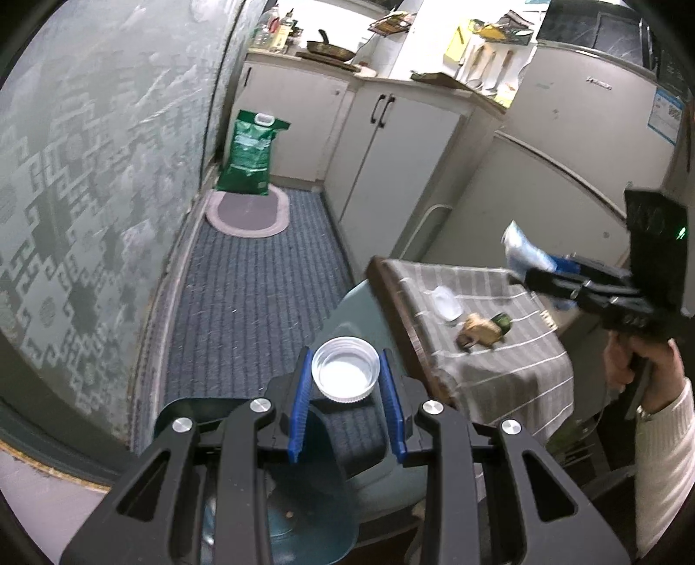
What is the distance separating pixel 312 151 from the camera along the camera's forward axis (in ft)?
4.274

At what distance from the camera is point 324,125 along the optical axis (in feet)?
3.951

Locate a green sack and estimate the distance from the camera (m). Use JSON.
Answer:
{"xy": [254, 154], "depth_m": 1.130}

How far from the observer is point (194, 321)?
2.123 feet

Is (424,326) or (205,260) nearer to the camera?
(424,326)

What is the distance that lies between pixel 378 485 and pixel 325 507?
0.450 feet

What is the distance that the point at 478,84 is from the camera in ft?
3.112

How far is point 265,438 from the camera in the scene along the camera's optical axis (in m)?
0.067

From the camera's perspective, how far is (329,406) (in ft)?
2.023

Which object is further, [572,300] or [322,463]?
[322,463]

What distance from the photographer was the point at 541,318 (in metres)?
0.334

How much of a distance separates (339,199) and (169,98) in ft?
3.066

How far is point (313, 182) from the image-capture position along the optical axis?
144.2 centimetres

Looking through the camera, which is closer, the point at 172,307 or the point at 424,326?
the point at 424,326

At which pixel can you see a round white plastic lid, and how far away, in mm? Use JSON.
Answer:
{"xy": [345, 375], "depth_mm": 122}

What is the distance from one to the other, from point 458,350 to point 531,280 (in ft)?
0.354

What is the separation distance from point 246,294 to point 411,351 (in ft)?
2.209

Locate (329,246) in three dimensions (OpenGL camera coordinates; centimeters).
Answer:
(-6.4, 17.6, -112.6)

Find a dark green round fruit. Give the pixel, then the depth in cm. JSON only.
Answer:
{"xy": [504, 322], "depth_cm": 27.5}

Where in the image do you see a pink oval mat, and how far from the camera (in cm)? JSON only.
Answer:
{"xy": [248, 213], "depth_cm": 110.6}

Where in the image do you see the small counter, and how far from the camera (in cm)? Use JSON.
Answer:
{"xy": [500, 361], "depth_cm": 24.5}

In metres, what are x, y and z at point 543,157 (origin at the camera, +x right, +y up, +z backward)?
(0.383, 0.251, -0.362)

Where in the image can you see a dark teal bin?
(304,517)
